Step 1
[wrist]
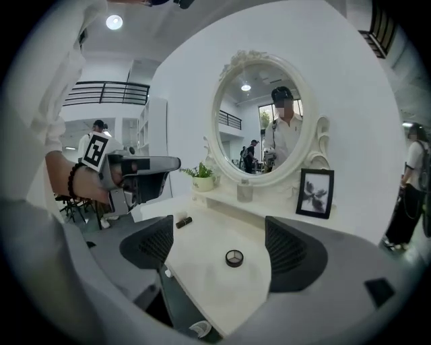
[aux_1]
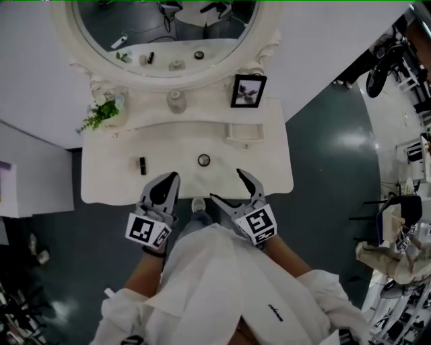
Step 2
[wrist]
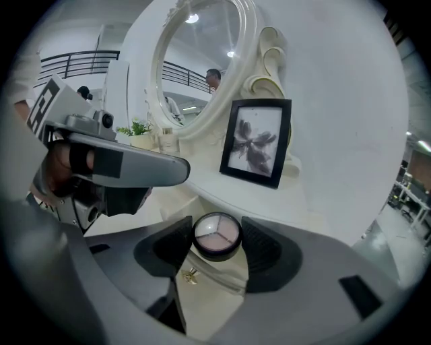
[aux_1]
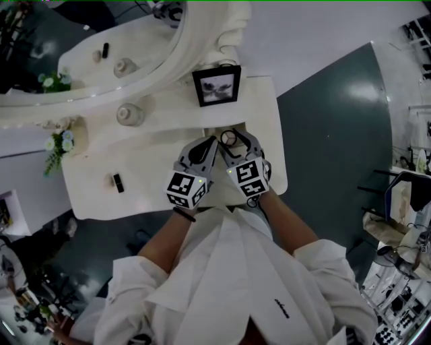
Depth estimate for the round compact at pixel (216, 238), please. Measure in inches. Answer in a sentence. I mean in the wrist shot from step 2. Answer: The distance between the lens and the round compact at pixel (216, 238) is 3.2 inches.
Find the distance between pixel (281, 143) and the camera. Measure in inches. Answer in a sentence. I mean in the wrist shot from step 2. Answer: The estimated depth of pixel (281, 143) from the camera is 5.8 inches.
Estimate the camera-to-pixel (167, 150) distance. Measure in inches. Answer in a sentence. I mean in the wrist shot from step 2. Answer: The distance from the camera to pixel (167, 150) is 11.5 inches.
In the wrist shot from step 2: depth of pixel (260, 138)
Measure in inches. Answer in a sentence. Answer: Along the camera's viewing axis, pixel (260, 138) is 6.6 inches out.
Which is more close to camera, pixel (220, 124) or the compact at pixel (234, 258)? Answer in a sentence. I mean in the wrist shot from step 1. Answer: Comparing how far pixel (220, 124) and the compact at pixel (234, 258) are from the camera, the nearer is the compact at pixel (234, 258).
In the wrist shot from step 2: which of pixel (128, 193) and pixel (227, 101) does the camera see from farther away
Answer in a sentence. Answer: Of pixel (128, 193) and pixel (227, 101), the camera is farther from pixel (227, 101).
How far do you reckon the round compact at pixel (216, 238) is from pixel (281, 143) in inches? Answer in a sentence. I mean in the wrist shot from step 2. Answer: The Euclidean distance from the round compact at pixel (216, 238) to pixel (281, 143) measures 6.4 inches.
